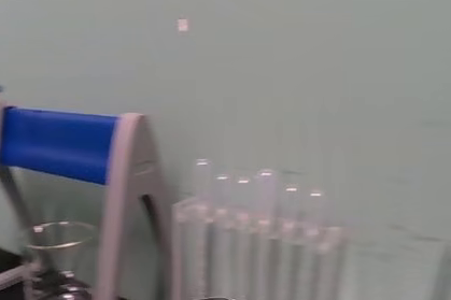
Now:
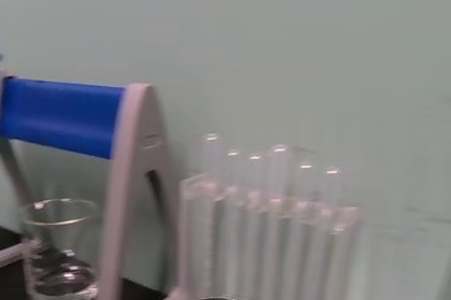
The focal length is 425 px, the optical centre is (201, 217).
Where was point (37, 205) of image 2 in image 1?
[36, 229]
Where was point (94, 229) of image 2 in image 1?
[92, 251]
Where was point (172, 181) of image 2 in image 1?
[165, 204]
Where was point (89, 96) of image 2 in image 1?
[85, 125]
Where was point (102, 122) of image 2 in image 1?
[98, 149]
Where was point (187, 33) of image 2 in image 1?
[178, 64]
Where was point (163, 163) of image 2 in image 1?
[156, 188]
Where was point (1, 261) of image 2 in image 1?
[2, 284]
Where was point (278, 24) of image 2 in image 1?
[262, 55]
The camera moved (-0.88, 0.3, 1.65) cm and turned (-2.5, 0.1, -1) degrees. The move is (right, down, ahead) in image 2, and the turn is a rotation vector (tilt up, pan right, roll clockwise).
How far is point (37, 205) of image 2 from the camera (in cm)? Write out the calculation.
Same point in image 1: (36, 229)
Lens distortion: small
With the camera's turn undone = (36, 229) rotated by (2.5, -0.1, 1) degrees = (35, 208)
Disparity in y = 208 − 205 = 3 px, too small to triangulate
Depth ≈ 53.8 cm
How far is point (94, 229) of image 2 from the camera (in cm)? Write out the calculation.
Same point in image 1: (92, 251)
Lens distortion: small
With the camera's turn undone = (92, 251) rotated by (2.5, -0.1, 1) degrees = (91, 230)
Disparity in x = 91 − 94 = -3 px, too small to triangulate
Depth ≈ 52.2 cm
